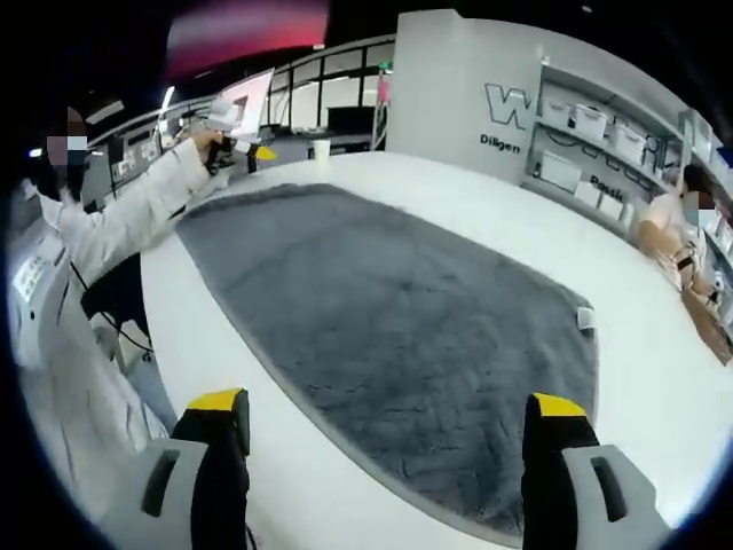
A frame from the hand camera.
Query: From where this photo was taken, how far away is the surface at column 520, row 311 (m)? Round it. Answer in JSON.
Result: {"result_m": 0.24}
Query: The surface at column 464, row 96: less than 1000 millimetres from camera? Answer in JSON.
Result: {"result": false}
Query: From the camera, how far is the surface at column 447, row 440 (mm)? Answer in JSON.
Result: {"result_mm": 131}
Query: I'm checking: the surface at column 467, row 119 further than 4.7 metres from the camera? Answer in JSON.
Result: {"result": false}
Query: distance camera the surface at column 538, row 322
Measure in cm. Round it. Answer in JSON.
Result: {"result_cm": 22}
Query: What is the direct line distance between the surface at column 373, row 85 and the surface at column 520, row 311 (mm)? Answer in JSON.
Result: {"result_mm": 4202}
